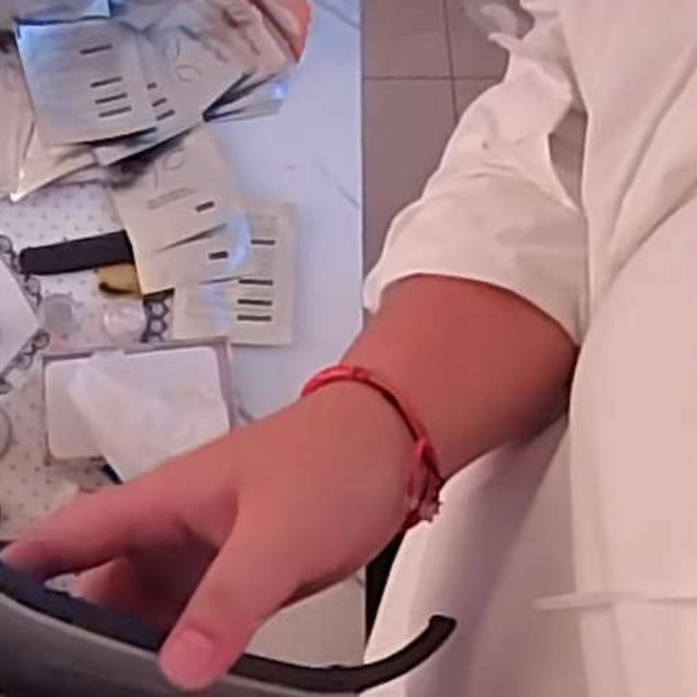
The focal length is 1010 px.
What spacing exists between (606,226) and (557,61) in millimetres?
92

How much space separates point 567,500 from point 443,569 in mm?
85

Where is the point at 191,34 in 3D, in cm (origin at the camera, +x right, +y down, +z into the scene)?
(-12.1, -24.2, 76.1)

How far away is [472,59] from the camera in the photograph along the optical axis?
1684 millimetres

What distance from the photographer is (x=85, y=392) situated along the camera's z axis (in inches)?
24.43

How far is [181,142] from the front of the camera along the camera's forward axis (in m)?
0.730

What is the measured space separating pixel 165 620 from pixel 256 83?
498 millimetres

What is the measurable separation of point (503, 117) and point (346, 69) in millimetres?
374

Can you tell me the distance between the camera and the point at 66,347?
2.240ft

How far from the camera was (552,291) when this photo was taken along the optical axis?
0.395 metres

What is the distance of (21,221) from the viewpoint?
70.7 cm

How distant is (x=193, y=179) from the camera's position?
2.366 feet

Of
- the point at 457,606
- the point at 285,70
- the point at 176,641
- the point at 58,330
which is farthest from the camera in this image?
the point at 285,70

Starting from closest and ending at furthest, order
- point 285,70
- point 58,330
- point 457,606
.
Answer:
point 457,606 < point 58,330 < point 285,70

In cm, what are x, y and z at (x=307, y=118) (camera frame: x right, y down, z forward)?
(-3.3, -17.4, 76.3)

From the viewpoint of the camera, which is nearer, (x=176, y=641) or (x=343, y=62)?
(x=176, y=641)

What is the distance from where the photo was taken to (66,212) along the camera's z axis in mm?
711

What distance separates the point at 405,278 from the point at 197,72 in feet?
1.339

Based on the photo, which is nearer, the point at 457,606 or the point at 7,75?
the point at 457,606

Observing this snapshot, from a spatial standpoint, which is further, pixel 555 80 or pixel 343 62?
pixel 343 62

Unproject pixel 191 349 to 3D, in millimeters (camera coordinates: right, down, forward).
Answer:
(-106, 0, 666)

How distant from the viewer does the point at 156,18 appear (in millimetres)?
770

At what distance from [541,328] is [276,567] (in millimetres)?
142
